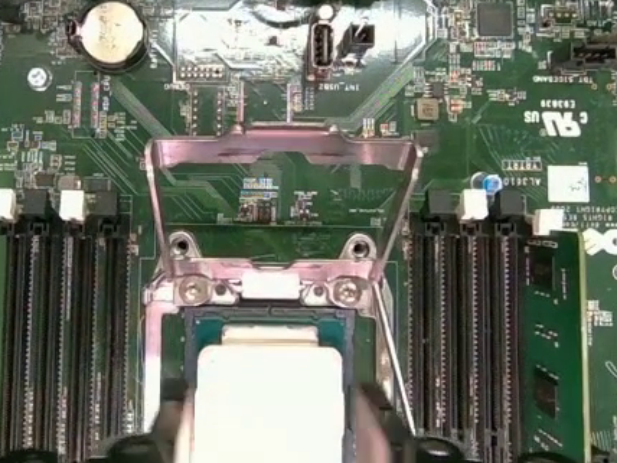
need width of the white tag
Reply in plain English.
The width across the white tag works out to 1.3cm.
Camera distance of the white tag? Reply in plain English.
The estimated depth of the white tag from the camera is 17.9cm.
